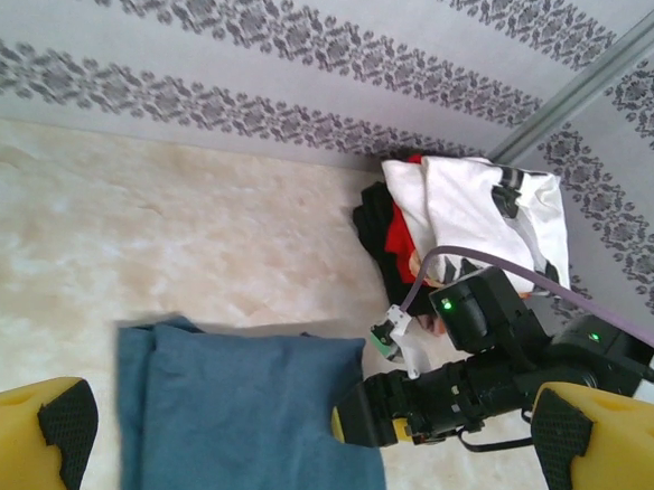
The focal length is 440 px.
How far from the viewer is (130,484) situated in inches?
14.04

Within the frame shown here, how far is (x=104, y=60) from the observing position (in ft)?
1.53

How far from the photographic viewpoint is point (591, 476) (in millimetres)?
79

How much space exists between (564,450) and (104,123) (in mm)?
583

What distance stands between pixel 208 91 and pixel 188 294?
0.26 m

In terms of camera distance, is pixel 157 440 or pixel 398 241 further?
pixel 398 241

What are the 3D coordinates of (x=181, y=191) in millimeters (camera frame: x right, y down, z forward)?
(-187, -68, 559)

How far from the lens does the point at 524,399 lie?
0.36 meters

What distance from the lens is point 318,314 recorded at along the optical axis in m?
0.57

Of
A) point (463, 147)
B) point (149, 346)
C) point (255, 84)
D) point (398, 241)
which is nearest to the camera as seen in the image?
point (149, 346)

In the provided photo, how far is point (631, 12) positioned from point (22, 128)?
0.84m

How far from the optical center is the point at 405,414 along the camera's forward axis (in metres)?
0.41

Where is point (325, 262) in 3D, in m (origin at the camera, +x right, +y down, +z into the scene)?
(-0.003, 0.024, 0.625)

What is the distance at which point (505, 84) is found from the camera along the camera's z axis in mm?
714

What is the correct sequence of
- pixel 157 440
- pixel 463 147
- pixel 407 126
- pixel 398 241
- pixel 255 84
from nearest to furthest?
pixel 157 440, pixel 255 84, pixel 398 241, pixel 407 126, pixel 463 147

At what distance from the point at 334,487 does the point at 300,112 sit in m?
0.47

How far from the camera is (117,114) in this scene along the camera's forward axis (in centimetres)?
52.8

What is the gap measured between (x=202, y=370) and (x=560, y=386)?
377 mm

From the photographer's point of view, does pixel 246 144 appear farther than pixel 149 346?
Yes

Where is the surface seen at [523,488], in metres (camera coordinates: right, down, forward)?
(0.259, 0.322, 0.588)

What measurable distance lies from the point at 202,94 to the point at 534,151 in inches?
24.45

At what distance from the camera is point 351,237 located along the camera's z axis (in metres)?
0.68

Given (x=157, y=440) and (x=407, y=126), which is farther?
(x=407, y=126)
